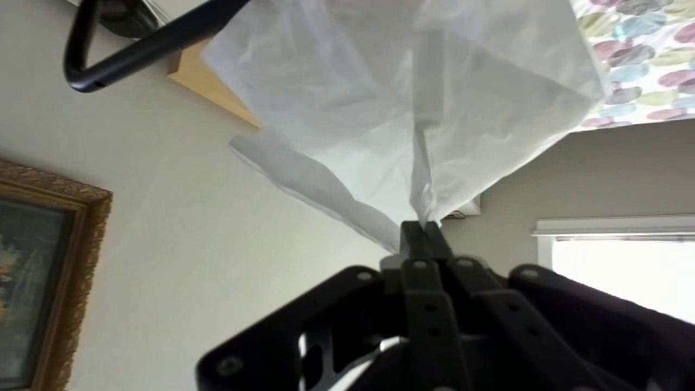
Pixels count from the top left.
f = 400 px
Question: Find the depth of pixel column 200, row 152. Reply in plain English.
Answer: I'd say 124.0 cm.

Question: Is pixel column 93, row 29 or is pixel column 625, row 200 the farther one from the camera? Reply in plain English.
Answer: Pixel column 625, row 200 is deeper.

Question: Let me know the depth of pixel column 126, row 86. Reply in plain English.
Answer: It's roughly 105.7 cm from the lens.

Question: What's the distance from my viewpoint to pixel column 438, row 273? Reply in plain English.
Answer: Roughly 12.2 cm from the viewpoint.

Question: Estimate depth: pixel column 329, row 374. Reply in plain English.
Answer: I'd say 10.7 cm.

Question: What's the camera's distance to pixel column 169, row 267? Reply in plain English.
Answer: 115.4 cm or so.

